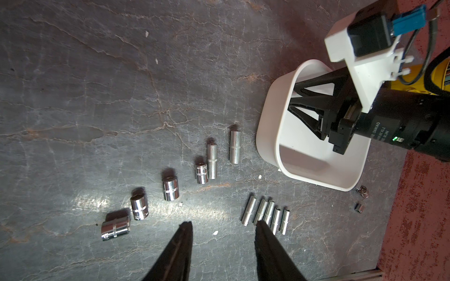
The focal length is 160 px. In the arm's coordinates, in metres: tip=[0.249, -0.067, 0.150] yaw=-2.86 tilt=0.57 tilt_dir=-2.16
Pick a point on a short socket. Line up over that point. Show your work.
Short socket: pixel (171, 180)
Spot straight below the gripper: (178, 167)
Error right in the picture ≈ -0.013 m
Error up in the picture ≈ -0.011 m
Picture right, in the arm's axes = (cos(yaw), sin(yaw)) = (cos(-2.86), sin(-2.86)) = (-0.961, -0.278)
Picture up, in the arm's axes = (-sin(yaw), cos(yaw)) = (0.278, -0.961)
Move = error right × picture right + error up × picture up = -0.013 × (-0.961, -0.278) + (-0.011) × (0.278, -0.961) = (0.009, 0.014) m
Goal = tip + move = (0.249, -0.067) + (0.009, 0.014) = (0.258, -0.053) m
Length of the move = √(0.009² + 0.014²) = 0.017 m
Lined up before the move (within 0.02 m)? 0.017 < 0.02, so yes
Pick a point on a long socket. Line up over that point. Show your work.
Long socket: pixel (252, 201)
Spot straight below the gripper: (178, 167)
Error right in the picture ≈ 0.123 m
Error up in the picture ≈ -0.071 m
Picture right, in the arm's axes = (cos(yaw), sin(yaw)) = (cos(-2.86), sin(-2.86)) = (-0.961, -0.278)
Picture up, in the arm's axes = (-sin(yaw), cos(yaw)) = (0.278, -0.961)
Move = error right × picture right + error up × picture up = 0.123 × (-0.961, -0.278) + (-0.071) × (0.278, -0.961) = (-0.138, 0.034) m
Goal = tip + move = (0.249, -0.067) + (-0.138, 0.034) = (0.111, -0.033) m
Length of the move = √((-0.138)² + 0.034²) = 0.142 m
Lined up before the move (within 0.02 m)? 0.142 ≥ 0.02, so no
